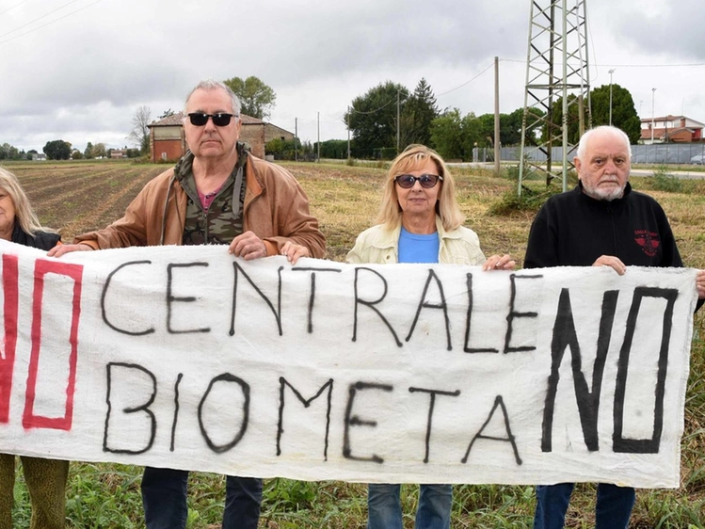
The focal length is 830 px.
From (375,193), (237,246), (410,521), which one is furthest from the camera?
(375,193)

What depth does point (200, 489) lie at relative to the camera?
4306mm

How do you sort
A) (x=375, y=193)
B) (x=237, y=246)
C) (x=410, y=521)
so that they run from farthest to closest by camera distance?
(x=375, y=193) > (x=410, y=521) > (x=237, y=246)

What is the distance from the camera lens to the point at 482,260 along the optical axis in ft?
11.3

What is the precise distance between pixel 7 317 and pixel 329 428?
137cm

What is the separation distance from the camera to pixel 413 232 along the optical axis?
3385mm

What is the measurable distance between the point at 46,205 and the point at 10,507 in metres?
28.2

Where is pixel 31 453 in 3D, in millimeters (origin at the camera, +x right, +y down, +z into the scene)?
(-1253, 740, 3104)

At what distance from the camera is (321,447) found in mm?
3287

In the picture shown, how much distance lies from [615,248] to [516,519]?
143 centimetres

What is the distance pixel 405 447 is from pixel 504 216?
66.6 ft

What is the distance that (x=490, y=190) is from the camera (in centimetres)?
3519

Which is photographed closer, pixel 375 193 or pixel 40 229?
pixel 40 229

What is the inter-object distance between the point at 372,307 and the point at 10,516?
161 cm

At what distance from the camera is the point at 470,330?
11.0ft

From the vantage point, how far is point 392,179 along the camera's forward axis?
330 cm

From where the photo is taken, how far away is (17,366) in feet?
10.5

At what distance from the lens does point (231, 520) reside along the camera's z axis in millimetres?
3331

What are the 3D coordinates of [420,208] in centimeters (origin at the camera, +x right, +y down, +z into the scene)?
(26, -22, 327)

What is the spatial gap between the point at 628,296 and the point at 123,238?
208 centimetres

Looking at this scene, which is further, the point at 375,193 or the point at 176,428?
the point at 375,193

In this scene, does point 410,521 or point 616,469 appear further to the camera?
point 410,521

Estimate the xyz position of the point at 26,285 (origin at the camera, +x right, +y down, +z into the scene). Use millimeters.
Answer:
(-1307, 84, 3197)
